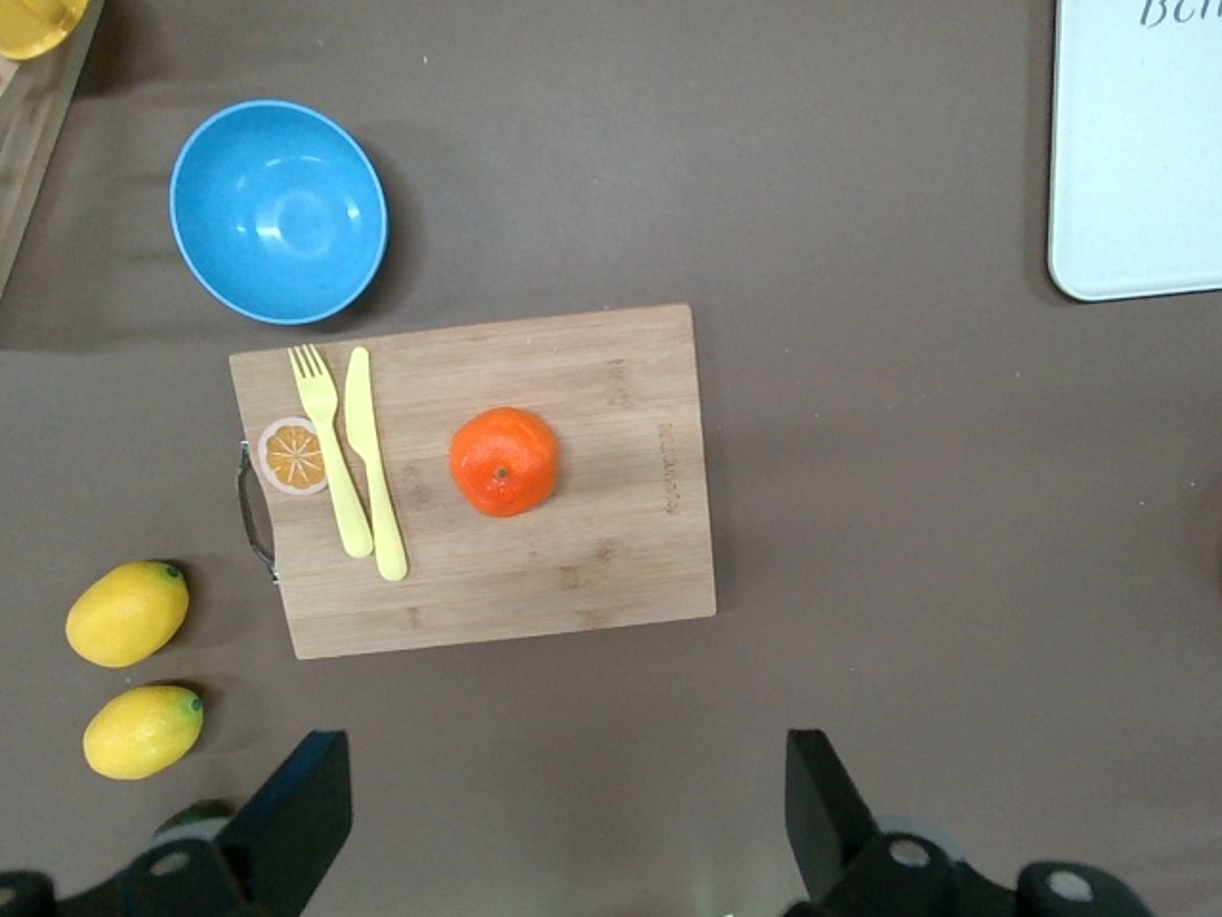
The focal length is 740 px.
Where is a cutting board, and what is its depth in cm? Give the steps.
Position in the image: (617, 549)
Opposite edges: (267, 504), (704, 460)
Apparent size = sqrt((704 - 267)^2 + (504 - 460)^2) = 439 px
Actual size ≈ 32.4 cm
Depth = focal length * actual size / apparent size = 740 * 32.4 / 439 = 54.6 cm
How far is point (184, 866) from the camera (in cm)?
10.2
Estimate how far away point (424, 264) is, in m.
0.522
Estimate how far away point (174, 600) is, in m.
0.539
